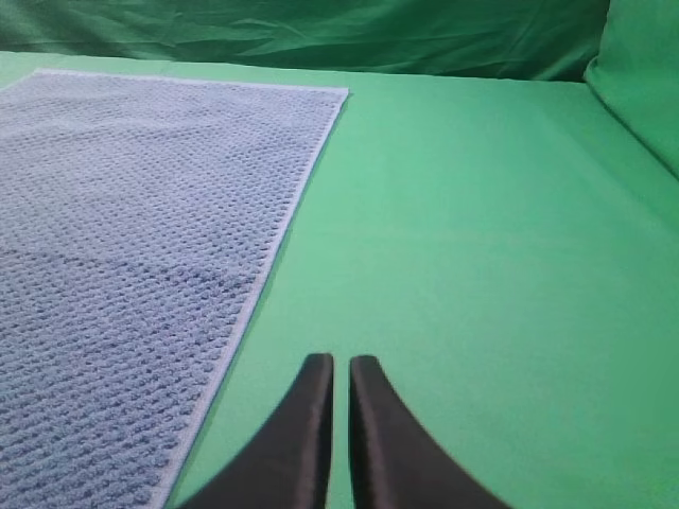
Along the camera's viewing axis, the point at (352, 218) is 0.410 meters out.
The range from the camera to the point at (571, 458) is 0.249 meters.
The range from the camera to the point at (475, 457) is 0.249 meters.
